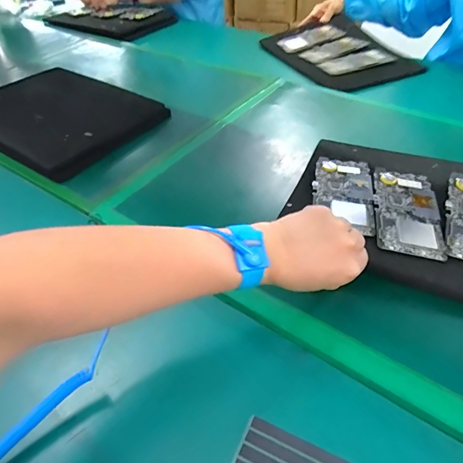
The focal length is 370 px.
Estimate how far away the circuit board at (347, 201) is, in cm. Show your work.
Edges: (364, 162), (364, 236)
Real size ≈ 9.5 cm
Size in pixels = 236 − 162 = 74 px
Distance = focal length × real size ÷ size in pixels = 370 × 9.5 ÷ 74 = 47.5 cm
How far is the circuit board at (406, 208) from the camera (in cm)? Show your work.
Edges: (410, 173), (410, 255)
Real size ≈ 10.1 cm
Size in pixels = 255 − 173 = 82 px
Distance = focal length × real size ÷ size in pixels = 370 × 10.1 ÷ 82 = 45.6 cm
